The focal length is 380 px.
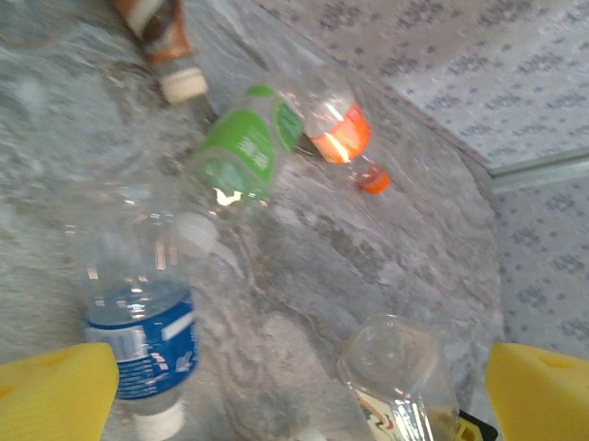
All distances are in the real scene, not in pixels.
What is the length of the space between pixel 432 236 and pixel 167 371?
0.438 metres

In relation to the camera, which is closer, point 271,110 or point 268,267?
point 271,110

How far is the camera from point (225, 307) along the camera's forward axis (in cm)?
30.5

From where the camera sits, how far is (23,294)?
21.7 cm

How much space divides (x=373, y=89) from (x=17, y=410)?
50.7 cm

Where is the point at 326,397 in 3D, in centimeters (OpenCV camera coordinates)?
(3.1, 17.0, 36.3)

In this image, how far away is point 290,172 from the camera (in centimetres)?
37.7

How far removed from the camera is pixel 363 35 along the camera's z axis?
44.3 cm

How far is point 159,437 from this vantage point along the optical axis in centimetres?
23.1

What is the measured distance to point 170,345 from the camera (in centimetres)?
20.8

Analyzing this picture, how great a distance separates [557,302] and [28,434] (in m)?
0.805

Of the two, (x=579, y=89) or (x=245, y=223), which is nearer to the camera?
(x=245, y=223)

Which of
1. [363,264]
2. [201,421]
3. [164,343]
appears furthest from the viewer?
[363,264]

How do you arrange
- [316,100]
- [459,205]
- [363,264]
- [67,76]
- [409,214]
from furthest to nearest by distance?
1. [459,205]
2. [409,214]
3. [363,264]
4. [316,100]
5. [67,76]

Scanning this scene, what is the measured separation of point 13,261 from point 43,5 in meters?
0.168

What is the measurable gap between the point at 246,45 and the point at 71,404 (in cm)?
35.3

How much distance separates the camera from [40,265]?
22.4 cm

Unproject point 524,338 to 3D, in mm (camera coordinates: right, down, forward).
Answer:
(425, 219, 695)

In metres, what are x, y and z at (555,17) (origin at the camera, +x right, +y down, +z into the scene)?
(0.279, -0.217, 0.403)

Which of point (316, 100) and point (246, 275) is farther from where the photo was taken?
point (316, 100)

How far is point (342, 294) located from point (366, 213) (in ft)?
0.343

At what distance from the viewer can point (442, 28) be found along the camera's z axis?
0.425 m

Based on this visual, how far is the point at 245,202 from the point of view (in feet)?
0.905
